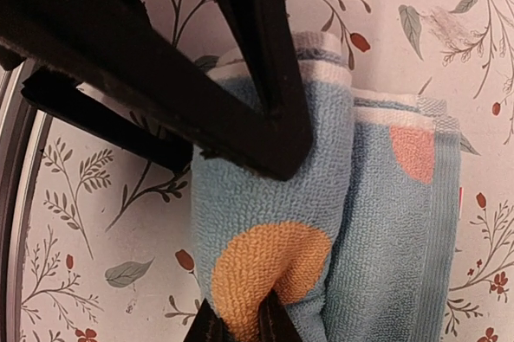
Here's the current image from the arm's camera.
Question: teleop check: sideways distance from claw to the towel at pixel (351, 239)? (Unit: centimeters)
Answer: About 4.3 cm right, I think.

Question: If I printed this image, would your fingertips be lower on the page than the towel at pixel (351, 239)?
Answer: Yes.

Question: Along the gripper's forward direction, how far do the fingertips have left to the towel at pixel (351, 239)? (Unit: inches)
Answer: 0.7 in more.

